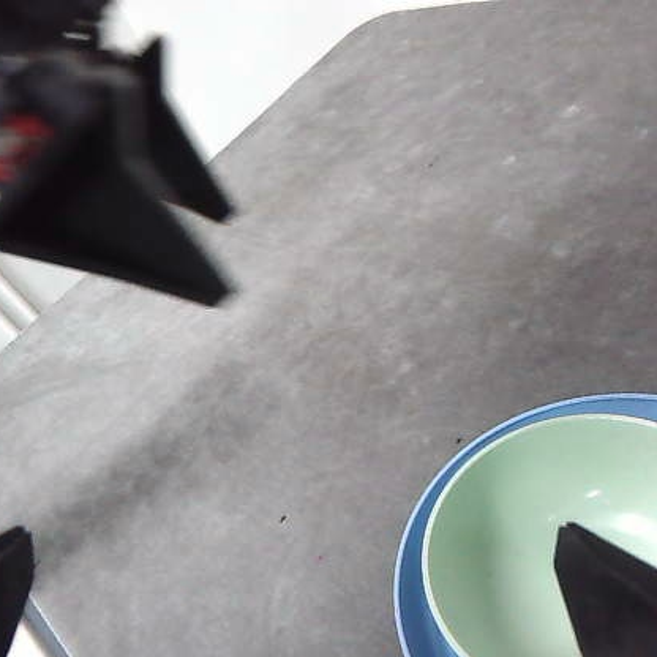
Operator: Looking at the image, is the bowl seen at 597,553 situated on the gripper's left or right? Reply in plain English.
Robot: That's right.
